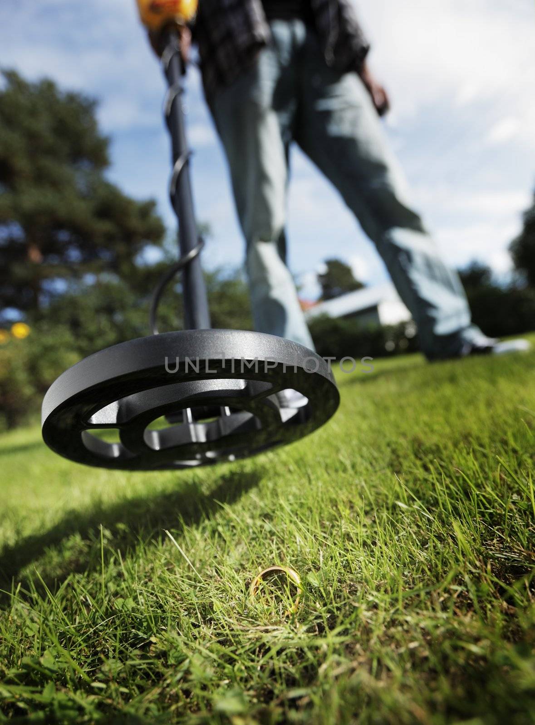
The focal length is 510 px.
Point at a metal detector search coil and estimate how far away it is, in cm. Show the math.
Pixel: (197, 390)
Endpoints: (183, 466), (190, 6)
Apparent size = sqrt((190 - 183)**2 + (466 - 6)**2) = 460 px
True size ~ 66.0 cm
Depth = focal length * true size / apparent size = 510 * 66.0 / 460 = 73.2 cm
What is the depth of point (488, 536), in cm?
58.9
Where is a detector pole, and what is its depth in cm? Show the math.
Pixel: (184, 188)
Endpoints: (168, 32), (197, 328)
Apparent size = sqrt((197 - 168)**2 + (328 - 32)**2) = 297 px
True size ~ 59.8 cm
Depth = focal length * true size / apparent size = 510 * 59.8 / 297 = 102.7 cm
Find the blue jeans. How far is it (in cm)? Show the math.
Pixel: (349, 165)
Endpoints: (253, 67), (430, 357)
Apparent size = sqrt((430 - 253)**2 + (357 - 67)**2) = 340 px
True size ~ 90.8 cm
Depth = focal length * true size / apparent size = 510 * 90.8 / 340 = 136.2 cm
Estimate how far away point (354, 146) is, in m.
1.35
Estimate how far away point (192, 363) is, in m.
0.61
